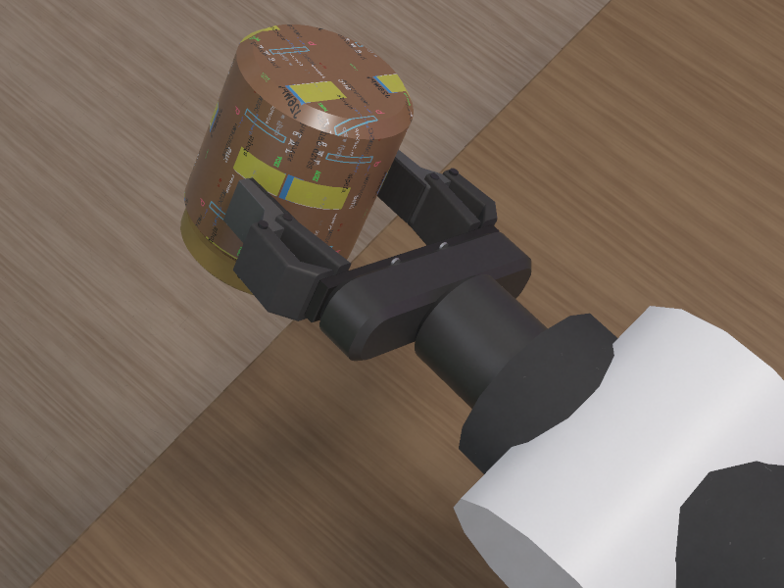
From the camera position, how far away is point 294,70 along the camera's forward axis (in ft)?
2.413

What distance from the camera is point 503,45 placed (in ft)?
6.344

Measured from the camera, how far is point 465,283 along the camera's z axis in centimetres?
71.2

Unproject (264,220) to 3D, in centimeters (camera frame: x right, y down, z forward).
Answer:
(-5.6, -3.2, 70.5)

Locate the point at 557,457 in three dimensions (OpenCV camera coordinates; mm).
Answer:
(66, 65, 645)

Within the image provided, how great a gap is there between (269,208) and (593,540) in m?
0.212

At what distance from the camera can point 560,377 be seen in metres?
0.667

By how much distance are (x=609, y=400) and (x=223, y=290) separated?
1.199 m

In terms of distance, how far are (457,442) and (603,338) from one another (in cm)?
27.3

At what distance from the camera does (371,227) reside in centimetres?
184.0

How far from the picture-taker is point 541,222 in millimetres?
1005

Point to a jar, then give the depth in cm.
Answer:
[296, 140], 72.0 cm

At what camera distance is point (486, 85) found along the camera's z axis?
6.269ft

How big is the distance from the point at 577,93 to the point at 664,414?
1.440ft

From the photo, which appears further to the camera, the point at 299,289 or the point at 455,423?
the point at 455,423

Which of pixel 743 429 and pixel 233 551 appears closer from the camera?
pixel 743 429

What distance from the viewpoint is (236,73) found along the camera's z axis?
28.84 inches

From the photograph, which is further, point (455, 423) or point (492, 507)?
point (455, 423)
